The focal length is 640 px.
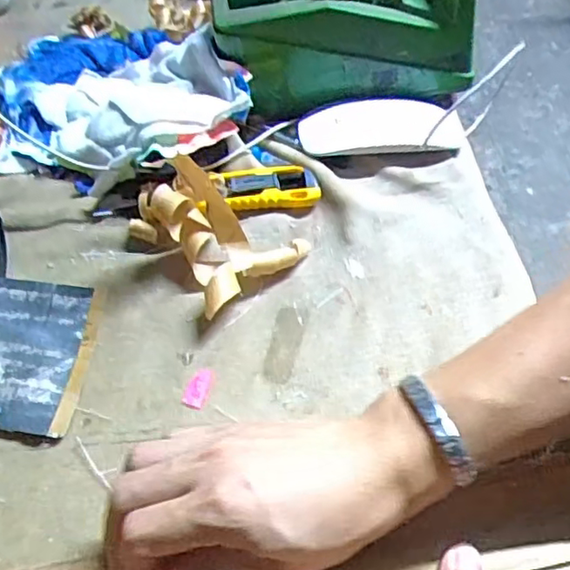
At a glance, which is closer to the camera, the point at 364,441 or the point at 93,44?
the point at 364,441

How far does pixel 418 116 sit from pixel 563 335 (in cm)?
28.1

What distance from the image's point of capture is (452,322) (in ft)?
1.336

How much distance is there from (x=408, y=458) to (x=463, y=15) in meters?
0.345

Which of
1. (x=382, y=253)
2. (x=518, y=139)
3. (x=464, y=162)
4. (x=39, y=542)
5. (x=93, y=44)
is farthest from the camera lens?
(x=518, y=139)

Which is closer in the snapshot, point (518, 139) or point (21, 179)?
point (21, 179)

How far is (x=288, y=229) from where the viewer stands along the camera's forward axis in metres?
0.457

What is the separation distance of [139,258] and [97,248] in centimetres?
4.0

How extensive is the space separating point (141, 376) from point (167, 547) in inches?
5.42

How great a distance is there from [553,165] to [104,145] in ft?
4.396

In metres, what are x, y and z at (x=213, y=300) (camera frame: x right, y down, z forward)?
(-0.044, 0.009, 0.399)

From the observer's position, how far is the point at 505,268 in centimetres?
43.0

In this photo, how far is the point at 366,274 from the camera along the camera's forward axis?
429 millimetres

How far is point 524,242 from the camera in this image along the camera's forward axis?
1458 mm

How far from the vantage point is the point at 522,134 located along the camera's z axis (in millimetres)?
1615

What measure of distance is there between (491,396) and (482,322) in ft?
0.407

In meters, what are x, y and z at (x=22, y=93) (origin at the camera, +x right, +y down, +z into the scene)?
(-0.223, -0.162, 0.539)

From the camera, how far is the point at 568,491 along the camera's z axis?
1.093 feet

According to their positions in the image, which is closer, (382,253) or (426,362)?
(426,362)

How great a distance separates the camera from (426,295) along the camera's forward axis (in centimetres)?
42.1

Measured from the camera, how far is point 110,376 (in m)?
0.398

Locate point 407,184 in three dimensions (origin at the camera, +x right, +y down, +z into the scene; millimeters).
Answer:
(90, -74, 473)

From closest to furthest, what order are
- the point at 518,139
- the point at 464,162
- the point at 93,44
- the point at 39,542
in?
the point at 39,542 → the point at 464,162 → the point at 93,44 → the point at 518,139
